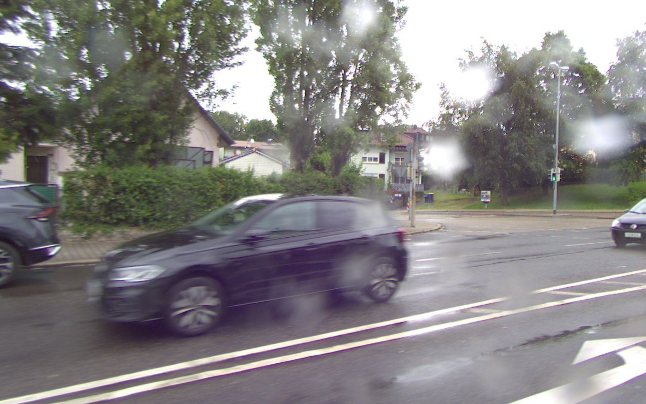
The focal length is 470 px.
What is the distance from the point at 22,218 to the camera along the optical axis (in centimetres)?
754

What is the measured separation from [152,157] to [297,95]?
5.70 m

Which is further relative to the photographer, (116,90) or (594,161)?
(594,161)

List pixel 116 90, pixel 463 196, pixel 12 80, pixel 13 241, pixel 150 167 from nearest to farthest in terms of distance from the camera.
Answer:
pixel 13 241
pixel 116 90
pixel 150 167
pixel 12 80
pixel 463 196

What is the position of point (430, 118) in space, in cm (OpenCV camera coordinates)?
(1149, -854, 4846)

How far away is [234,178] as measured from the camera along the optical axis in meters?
13.7

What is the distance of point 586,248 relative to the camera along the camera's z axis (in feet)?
37.8

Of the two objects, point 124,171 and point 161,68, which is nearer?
point 124,171

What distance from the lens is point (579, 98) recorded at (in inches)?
1838

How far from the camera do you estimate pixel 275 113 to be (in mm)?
17481

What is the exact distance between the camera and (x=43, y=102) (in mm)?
11931

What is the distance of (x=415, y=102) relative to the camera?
20208mm

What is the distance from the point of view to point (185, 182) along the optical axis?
12758 millimetres

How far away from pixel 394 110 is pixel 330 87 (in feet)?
12.9

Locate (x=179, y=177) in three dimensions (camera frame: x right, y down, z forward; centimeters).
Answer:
(-375, -62, 1265)

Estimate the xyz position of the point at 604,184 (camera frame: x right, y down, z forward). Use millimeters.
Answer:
(34224, -2088, 53691)

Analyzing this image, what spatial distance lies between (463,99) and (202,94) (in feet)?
127

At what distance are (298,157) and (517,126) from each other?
31390 millimetres

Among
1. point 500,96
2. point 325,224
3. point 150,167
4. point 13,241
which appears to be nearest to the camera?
point 325,224

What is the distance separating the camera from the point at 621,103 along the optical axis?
4028 centimetres

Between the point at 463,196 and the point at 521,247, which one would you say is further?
the point at 463,196

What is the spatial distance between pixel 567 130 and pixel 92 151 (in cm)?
4535

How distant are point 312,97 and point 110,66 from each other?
7.20 m
